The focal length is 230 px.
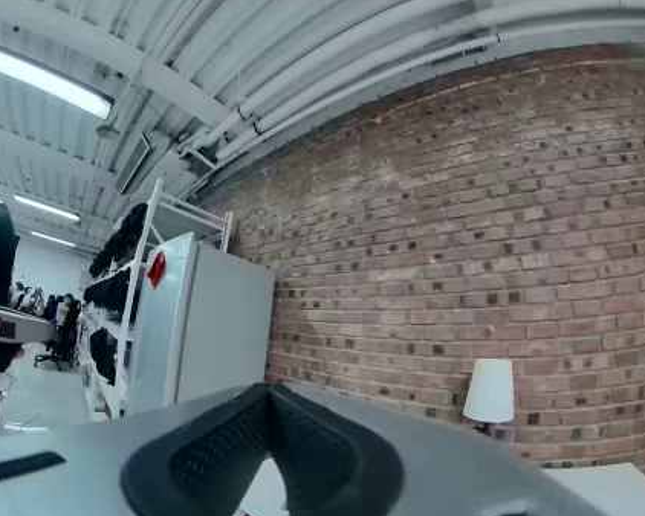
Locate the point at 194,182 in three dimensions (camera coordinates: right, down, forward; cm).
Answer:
(-129.4, -81.7, 210.1)

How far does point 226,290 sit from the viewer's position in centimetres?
95.6

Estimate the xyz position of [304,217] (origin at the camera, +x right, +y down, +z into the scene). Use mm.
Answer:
(-100, -242, 1366)

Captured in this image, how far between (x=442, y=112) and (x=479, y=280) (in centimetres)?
86.1

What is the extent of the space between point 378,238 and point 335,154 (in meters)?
0.639

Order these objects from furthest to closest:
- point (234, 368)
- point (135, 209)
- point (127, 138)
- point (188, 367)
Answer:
point (127, 138) → point (135, 209) → point (234, 368) → point (188, 367)

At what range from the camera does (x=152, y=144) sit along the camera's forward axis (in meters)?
1.623

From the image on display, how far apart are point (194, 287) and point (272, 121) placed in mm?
1245

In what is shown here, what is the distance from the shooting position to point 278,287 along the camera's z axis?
131.0cm

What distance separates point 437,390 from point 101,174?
392.7 cm

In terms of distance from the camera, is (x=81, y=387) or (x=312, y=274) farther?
(x=81, y=387)

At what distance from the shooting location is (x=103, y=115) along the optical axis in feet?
3.517

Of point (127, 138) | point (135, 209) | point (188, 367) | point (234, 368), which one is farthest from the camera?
point (127, 138)

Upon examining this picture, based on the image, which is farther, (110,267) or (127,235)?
(110,267)

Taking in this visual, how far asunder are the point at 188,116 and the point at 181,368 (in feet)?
7.017

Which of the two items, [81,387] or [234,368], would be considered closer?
[234,368]

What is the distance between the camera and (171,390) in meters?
0.655

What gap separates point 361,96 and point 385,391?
1628mm

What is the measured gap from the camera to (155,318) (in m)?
0.806

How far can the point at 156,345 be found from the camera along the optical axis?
2.426 ft

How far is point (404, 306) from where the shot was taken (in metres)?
0.943

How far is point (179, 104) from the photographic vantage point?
136.4 centimetres

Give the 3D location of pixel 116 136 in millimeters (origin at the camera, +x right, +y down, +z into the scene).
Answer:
(-1633, -1065, 1314)
